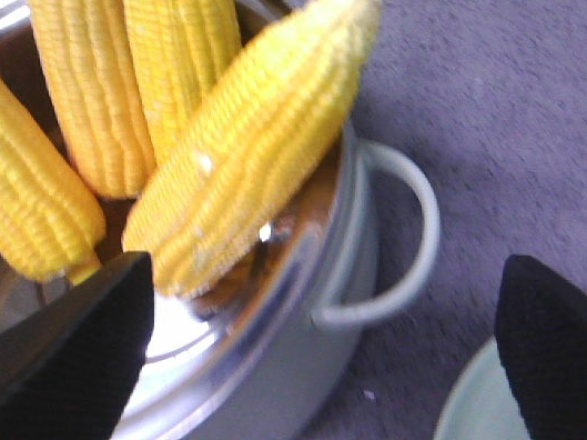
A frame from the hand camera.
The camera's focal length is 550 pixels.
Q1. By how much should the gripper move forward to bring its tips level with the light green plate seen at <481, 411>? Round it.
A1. Approx. 11 centimetres.

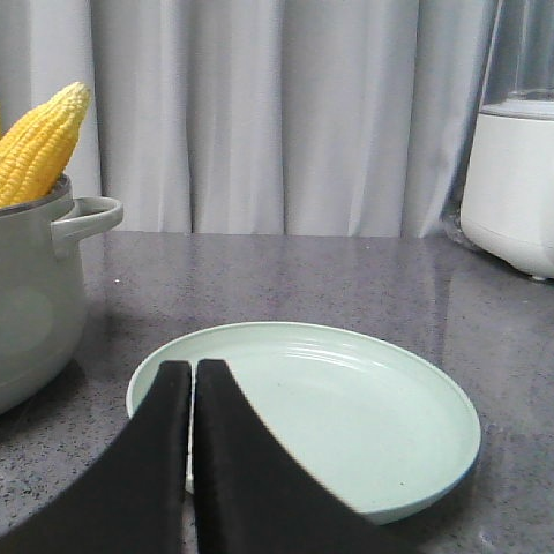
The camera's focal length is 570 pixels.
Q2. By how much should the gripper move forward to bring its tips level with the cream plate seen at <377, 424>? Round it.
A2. Approx. 18 centimetres.

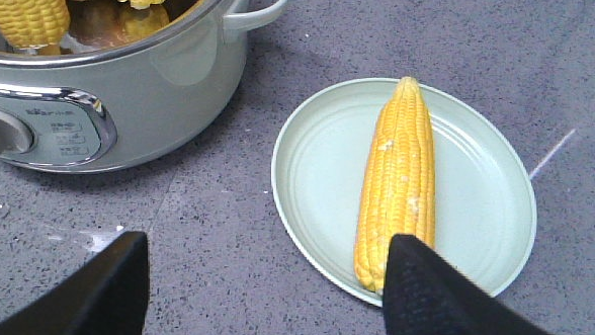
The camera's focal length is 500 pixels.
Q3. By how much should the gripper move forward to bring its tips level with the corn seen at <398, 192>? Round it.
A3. Approx. 21 centimetres.

